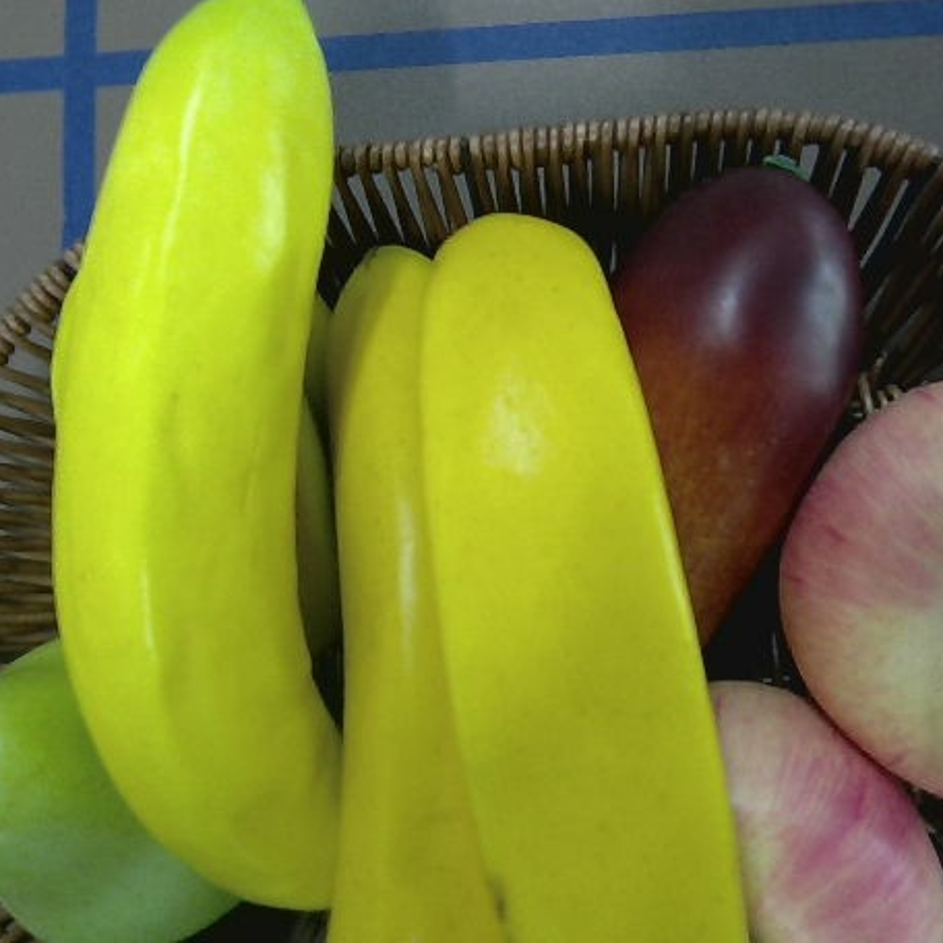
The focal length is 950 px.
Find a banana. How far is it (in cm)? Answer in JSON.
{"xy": [178, 354], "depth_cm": 16.0}
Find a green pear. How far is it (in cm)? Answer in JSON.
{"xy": [19, 803], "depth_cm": 17.7}
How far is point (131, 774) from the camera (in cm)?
16.6
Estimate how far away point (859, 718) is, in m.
0.18
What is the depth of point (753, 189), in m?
0.20
